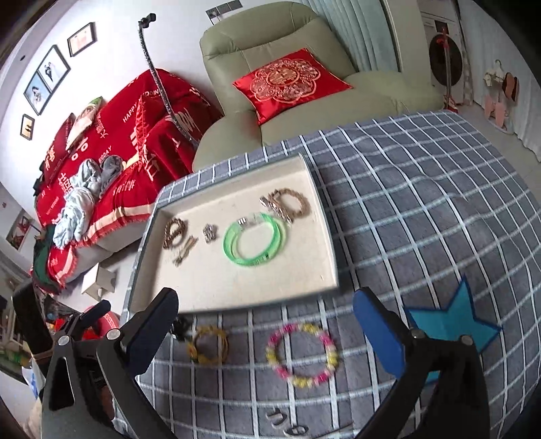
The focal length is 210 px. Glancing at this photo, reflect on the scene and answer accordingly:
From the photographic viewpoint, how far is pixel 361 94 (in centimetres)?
58.3

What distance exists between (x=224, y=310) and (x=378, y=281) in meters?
0.160

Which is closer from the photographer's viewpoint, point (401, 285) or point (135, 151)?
point (401, 285)

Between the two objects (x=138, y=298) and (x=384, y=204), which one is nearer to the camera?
(x=384, y=204)

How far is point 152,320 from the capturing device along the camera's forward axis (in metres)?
0.076

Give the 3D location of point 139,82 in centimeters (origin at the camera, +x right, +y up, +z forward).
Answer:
(-87.4, 102.9, 97.1)

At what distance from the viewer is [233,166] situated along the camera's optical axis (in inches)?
16.19

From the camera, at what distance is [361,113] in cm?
52.3

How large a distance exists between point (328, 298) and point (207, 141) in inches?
27.71

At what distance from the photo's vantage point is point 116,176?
114.0cm

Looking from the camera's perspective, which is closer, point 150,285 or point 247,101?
point 150,285

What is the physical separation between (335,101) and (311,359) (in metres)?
0.763

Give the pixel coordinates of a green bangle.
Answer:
(255, 238)

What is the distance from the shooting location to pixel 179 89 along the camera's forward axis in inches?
43.00

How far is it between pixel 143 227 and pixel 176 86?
974 mm

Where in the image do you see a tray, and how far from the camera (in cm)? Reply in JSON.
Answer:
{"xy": [324, 263], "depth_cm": 22.0}

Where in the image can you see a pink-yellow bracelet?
(302, 353)

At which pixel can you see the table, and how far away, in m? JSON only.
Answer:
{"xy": [422, 209], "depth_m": 0.203}

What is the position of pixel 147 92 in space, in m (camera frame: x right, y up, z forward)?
(-0.801, 0.948, 1.017)

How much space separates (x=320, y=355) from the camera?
16.6cm

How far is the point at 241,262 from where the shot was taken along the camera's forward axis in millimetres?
248
